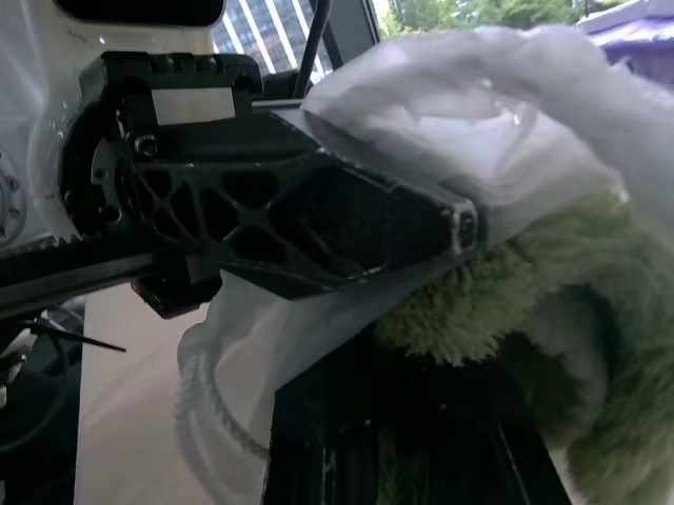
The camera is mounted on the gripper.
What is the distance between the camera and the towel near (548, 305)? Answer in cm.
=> 5.9 cm
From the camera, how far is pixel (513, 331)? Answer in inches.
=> 2.4 in
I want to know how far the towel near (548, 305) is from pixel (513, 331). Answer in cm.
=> 0.6 cm
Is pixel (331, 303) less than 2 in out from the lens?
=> nope
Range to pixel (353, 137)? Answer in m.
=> 0.065 m
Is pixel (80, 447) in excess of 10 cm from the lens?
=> yep
